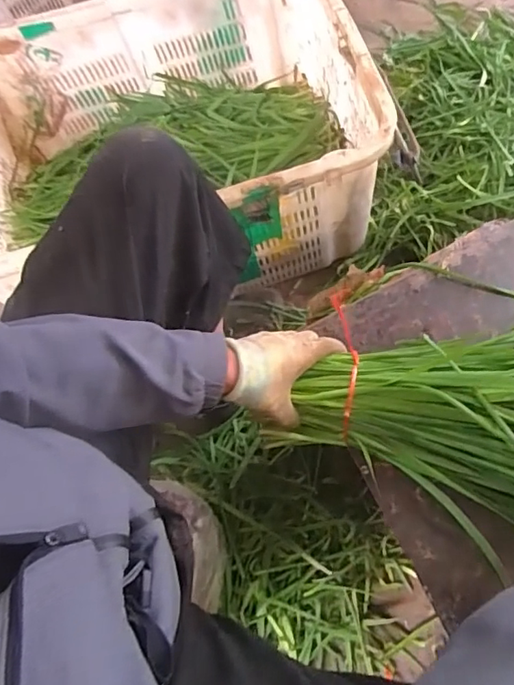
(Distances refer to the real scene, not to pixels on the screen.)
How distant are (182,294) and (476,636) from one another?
40.9cm

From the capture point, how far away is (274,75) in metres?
1.037

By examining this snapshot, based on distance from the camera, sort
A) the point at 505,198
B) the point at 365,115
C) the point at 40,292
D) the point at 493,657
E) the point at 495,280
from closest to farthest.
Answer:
1. the point at 493,657
2. the point at 40,292
3. the point at 495,280
4. the point at 365,115
5. the point at 505,198

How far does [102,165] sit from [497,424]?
478mm

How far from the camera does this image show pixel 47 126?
1.046 metres

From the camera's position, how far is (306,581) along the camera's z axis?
0.809 m

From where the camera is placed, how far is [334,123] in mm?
947

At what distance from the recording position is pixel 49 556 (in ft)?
0.969

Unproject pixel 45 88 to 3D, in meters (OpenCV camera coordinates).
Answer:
(-0.372, -0.465, 0.973)

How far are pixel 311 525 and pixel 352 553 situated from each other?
75 millimetres

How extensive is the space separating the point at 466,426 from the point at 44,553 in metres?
0.411

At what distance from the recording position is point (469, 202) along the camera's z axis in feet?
2.969

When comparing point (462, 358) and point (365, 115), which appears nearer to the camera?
point (462, 358)

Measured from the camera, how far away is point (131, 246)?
1.855ft

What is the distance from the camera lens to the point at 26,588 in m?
0.279

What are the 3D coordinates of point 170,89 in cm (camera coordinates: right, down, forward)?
(-16.3, -50.5, 102.8)

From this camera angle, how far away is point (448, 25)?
3.853 ft

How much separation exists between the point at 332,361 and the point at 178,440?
430 mm

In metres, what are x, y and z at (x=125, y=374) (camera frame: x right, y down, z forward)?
(-0.115, 0.026, 0.510)

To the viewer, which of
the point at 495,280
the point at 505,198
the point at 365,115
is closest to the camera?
the point at 495,280

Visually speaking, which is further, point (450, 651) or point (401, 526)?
point (401, 526)

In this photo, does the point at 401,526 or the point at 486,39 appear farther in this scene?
the point at 486,39

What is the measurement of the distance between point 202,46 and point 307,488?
820 mm
